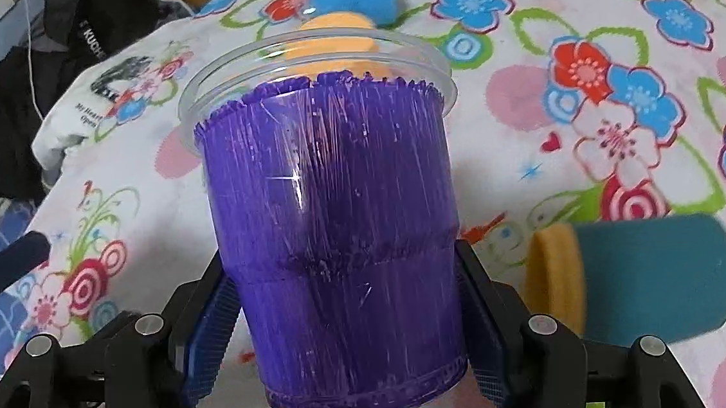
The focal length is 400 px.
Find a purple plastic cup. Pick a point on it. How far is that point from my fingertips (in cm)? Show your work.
Where the fingertips would meet: at (348, 254), depth ~ 12.9 cm
Purple plastic cup: at (332, 198), depth ~ 7.3 cm
Ahead = object depth - fingertip depth = 7.3 - 12.9 = -5.6 cm
Right of the fingertips ~ -0.4 cm
Down from the fingertips ~ -2.7 cm
Total distance = sqrt(ahead**2 + right**2 + down**2) = sqrt((-5.6)**2 + (-0.4)**2 + (-2.7)**2) = 6.2 cm
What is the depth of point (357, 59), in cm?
8.0
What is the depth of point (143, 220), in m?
0.274
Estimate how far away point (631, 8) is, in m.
0.286
